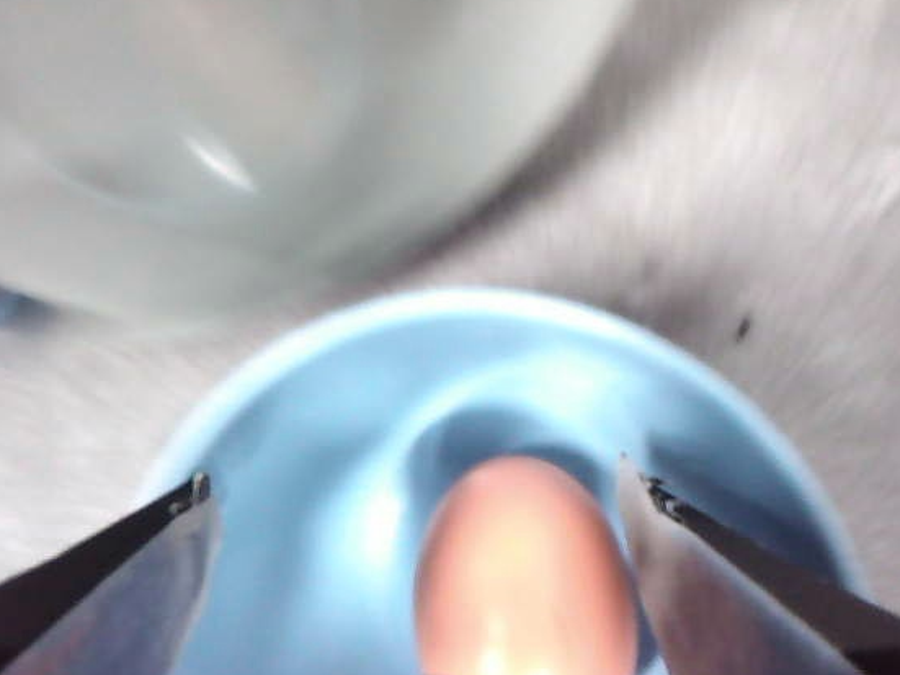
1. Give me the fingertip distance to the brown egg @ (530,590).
2.6 centimeters
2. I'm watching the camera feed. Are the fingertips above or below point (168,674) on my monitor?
above
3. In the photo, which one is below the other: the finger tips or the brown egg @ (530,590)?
the brown egg @ (530,590)
